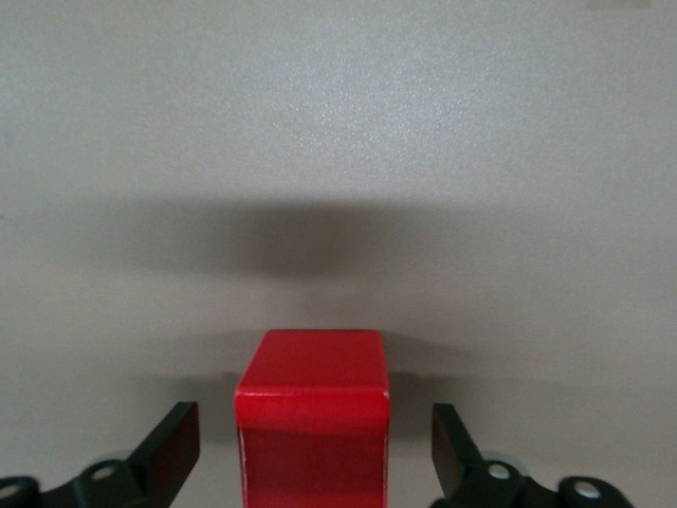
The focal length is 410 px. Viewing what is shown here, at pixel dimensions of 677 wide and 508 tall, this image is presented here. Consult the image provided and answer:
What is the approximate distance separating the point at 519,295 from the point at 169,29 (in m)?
0.171

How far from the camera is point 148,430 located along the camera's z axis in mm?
186

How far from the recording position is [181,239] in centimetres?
16.6

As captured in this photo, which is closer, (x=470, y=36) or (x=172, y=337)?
(x=470, y=36)

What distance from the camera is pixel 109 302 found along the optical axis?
17.2cm

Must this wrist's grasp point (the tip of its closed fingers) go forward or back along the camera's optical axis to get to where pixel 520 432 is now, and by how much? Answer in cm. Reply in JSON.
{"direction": "forward", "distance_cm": 2.1}

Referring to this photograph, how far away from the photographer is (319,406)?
12.9 centimetres

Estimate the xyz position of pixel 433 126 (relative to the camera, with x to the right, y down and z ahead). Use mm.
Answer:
(35, -50, 156)

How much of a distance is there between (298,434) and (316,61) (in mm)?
131

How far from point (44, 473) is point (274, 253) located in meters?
0.154

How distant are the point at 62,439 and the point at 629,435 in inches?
10.25

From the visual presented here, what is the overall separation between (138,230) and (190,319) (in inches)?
1.67

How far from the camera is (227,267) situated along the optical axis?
169mm

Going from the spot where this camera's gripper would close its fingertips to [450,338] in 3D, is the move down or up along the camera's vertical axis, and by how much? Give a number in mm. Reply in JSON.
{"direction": "up", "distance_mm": 28}

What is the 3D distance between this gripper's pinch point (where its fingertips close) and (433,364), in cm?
5.5

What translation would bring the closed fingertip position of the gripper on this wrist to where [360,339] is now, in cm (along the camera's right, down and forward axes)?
(1.8, -3.0, 0.1)

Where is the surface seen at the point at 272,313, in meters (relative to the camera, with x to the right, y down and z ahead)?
(-0.029, 0.023, 0.174)

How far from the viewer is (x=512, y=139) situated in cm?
15.7

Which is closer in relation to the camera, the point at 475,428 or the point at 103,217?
the point at 103,217

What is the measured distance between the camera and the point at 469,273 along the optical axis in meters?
0.169

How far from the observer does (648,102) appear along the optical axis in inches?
6.06

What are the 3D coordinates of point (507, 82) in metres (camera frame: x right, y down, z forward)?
(0.062, -0.066, 0.152)

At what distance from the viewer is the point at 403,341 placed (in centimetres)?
17.6

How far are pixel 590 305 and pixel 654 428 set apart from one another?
69 millimetres
